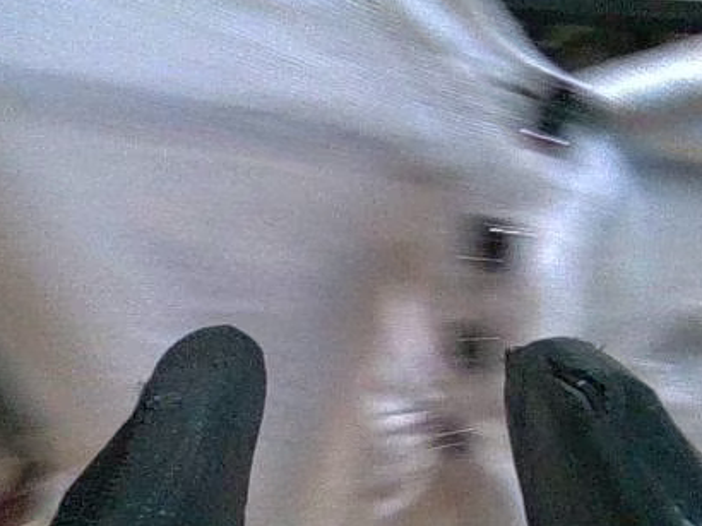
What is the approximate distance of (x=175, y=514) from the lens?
0.200 ft

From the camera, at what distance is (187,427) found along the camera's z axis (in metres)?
0.071

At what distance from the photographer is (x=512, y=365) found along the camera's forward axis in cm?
10.0

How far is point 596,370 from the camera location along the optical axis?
8.3 centimetres
